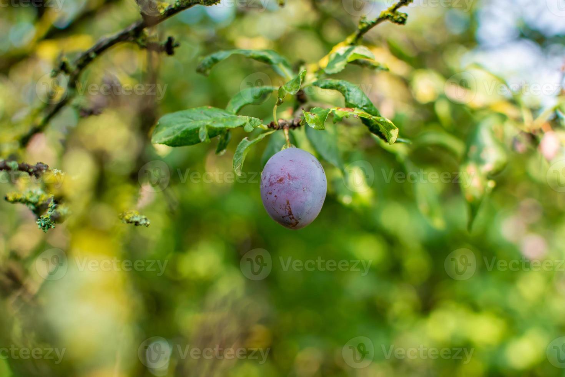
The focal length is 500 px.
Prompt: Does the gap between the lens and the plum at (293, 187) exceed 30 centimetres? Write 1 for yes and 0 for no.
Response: 0

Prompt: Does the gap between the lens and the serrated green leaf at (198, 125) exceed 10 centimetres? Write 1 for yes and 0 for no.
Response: 1

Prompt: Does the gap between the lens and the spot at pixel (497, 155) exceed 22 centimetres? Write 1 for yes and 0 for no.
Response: 1

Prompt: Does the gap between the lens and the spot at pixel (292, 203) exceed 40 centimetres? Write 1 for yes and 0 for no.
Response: 0

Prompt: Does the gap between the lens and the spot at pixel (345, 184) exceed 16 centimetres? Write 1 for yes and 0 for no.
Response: 1

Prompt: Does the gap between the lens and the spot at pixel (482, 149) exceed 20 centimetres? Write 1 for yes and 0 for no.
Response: 1

